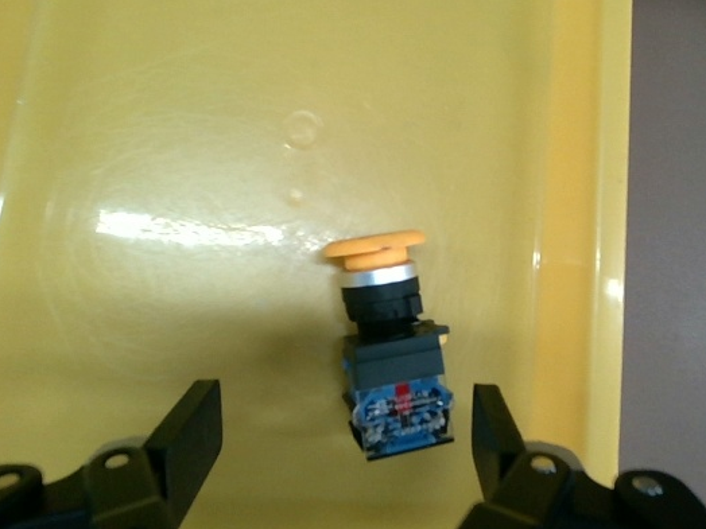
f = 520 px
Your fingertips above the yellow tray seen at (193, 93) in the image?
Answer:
No.
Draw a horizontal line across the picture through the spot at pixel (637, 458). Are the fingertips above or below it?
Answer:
Above.
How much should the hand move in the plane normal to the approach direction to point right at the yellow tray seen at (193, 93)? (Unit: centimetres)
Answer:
Left by 7 cm, then up by 10 cm.
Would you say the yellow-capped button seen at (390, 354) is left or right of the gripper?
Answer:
Right.
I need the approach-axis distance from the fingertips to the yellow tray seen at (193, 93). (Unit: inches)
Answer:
Approx. 2 in.
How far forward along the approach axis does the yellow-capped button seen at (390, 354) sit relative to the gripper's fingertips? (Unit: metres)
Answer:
Approx. 0.02 m.
